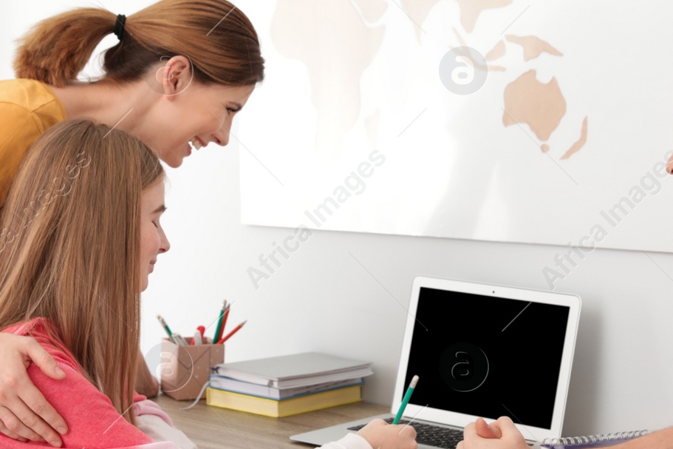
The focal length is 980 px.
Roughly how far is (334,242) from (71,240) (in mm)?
915

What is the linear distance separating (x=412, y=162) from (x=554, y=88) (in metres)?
0.33

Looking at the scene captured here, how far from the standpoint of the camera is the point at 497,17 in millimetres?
1781

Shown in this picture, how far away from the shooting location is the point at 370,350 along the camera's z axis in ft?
6.66

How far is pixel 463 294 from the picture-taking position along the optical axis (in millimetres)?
1801

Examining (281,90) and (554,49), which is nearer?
(554,49)

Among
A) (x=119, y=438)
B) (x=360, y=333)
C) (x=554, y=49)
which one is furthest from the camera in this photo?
(x=360, y=333)

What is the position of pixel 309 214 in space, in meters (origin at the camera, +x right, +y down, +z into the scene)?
(-0.06, -0.02, 2.11)

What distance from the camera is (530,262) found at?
5.84 feet

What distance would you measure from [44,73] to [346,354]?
34.4 inches

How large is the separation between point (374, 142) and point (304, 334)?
46cm

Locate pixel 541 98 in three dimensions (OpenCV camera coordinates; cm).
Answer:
(36, -22, 174)

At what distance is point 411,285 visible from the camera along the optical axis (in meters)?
1.96

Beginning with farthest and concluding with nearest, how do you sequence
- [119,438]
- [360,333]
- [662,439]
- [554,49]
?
[360,333] > [554,49] > [662,439] > [119,438]

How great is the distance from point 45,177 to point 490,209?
0.87 m

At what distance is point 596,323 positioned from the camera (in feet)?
5.61

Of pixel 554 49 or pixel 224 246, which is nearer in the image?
pixel 554 49

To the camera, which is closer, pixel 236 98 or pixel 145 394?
pixel 236 98

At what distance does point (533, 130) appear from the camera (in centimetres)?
175

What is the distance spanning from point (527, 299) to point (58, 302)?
0.83 metres

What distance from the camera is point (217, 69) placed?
5.13 feet

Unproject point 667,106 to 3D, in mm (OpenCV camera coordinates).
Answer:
(532, -189, 1591)

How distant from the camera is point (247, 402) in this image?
6.24 feet
